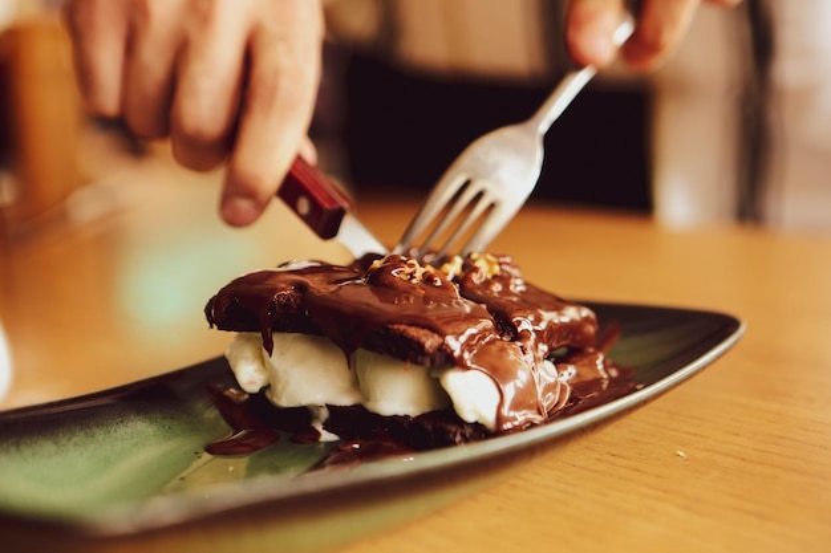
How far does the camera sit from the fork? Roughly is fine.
47 centimetres.
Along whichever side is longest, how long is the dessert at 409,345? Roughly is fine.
11 centimetres.
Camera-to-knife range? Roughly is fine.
46 centimetres.
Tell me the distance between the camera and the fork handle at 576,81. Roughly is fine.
49 centimetres.
